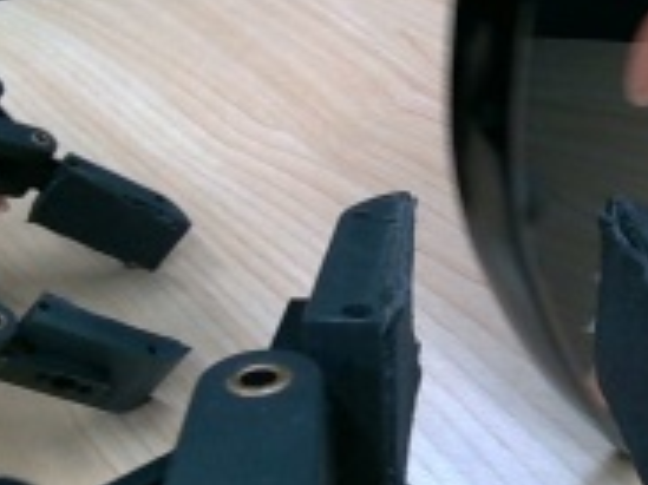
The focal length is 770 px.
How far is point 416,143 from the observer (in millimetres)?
298

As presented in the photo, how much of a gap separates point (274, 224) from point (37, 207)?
7.2 cm

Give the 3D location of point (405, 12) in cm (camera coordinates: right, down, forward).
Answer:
(4.2, -11.6, 38.6)

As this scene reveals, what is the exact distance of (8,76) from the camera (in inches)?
13.78

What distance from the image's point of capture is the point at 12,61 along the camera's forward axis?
0.359 metres

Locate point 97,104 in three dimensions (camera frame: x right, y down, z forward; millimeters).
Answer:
(-90, -56, 329)

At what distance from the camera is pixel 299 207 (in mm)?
273

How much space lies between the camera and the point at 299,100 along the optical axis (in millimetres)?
326

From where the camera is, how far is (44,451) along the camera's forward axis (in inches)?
8.06

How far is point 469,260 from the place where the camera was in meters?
0.247

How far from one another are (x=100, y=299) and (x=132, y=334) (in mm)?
52

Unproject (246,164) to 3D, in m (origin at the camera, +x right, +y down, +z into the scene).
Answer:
(-0.027, -0.029, 0.293)

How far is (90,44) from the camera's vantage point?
36.8 centimetres

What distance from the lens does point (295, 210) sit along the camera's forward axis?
0.889 ft

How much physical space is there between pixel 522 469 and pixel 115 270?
0.458 feet
